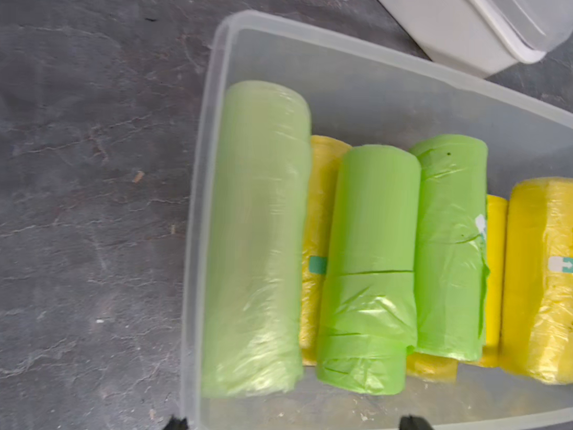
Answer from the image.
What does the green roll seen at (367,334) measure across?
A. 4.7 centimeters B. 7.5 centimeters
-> A.
